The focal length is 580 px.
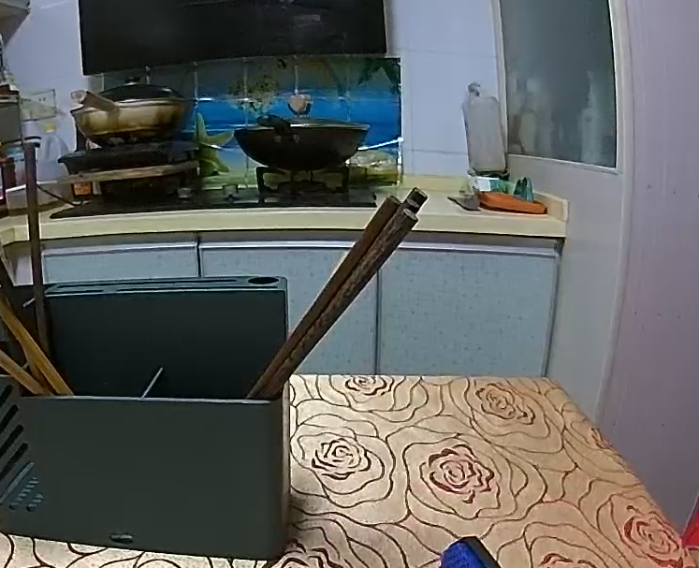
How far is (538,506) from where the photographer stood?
39.2 cm

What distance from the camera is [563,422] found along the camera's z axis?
0.525m

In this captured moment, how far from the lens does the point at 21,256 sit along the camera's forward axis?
1.149 meters

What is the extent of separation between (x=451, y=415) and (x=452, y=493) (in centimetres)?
12.9

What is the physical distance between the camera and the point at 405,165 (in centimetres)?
166.7

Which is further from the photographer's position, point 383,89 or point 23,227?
point 383,89

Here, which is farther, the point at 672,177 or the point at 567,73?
the point at 567,73

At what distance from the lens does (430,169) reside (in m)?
1.669

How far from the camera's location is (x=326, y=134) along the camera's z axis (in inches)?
50.17

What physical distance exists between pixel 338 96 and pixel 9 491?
4.835ft

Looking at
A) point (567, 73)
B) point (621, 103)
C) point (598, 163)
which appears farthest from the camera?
point (567, 73)

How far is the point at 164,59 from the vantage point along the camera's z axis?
146.3 centimetres

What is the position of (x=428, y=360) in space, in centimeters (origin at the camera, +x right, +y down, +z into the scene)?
(16.8, 15.6, 120.8)

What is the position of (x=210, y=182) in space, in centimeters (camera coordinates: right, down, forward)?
(-40.1, -31.0, 166.6)

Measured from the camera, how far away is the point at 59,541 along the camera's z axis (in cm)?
32.2

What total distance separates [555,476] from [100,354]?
35.8 cm

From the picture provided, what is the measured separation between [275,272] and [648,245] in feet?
2.350

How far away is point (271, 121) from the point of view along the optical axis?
1196mm

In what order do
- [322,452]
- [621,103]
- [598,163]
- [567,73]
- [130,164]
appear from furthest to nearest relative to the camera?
[130,164], [567,73], [598,163], [621,103], [322,452]

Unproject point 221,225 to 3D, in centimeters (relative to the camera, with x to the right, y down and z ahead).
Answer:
(-25.3, -11.9, 114.0)

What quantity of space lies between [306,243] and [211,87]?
2.412 ft

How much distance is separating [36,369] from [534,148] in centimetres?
131.2

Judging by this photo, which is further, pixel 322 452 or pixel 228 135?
pixel 228 135
